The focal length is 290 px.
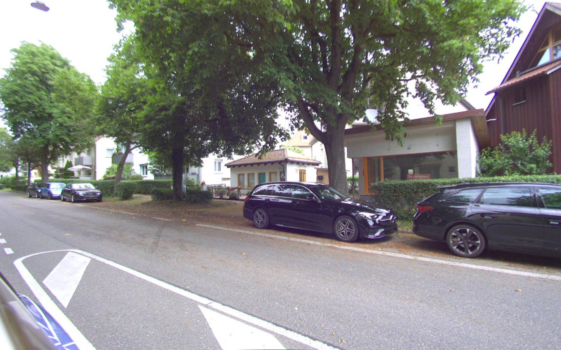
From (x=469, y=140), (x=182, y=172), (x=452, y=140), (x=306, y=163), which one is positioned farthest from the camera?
(x=306, y=163)

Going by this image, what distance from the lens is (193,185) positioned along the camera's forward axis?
27179mm

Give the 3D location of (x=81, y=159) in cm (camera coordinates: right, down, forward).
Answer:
(-2892, -203, 4342)

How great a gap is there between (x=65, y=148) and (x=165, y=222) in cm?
3379

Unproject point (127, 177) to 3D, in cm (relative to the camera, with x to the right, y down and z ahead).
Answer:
(-1810, 42, 3557)

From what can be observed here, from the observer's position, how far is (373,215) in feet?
22.6

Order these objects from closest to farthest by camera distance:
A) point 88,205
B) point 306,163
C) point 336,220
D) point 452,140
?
point 336,220 < point 452,140 < point 88,205 < point 306,163

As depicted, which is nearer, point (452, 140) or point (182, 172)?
point (452, 140)

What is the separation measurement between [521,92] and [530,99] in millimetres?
976

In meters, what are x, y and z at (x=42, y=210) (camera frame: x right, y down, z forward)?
(-12.40, 1.86, 15.45)

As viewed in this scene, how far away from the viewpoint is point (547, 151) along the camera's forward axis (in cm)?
1108

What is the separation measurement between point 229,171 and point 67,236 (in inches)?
888

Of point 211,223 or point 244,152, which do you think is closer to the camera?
point 211,223

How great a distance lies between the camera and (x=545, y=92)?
12.2 m

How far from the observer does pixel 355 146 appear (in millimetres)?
15584

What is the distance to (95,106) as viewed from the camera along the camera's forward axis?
55.2 feet

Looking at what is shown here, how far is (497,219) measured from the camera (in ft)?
17.3

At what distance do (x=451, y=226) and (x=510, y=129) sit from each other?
11524 millimetres

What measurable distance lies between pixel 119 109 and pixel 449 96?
14327 millimetres

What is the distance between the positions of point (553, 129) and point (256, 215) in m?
12.7

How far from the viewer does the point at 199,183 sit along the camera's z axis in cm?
2771

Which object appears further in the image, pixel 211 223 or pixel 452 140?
pixel 452 140

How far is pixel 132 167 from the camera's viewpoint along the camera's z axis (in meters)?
36.2
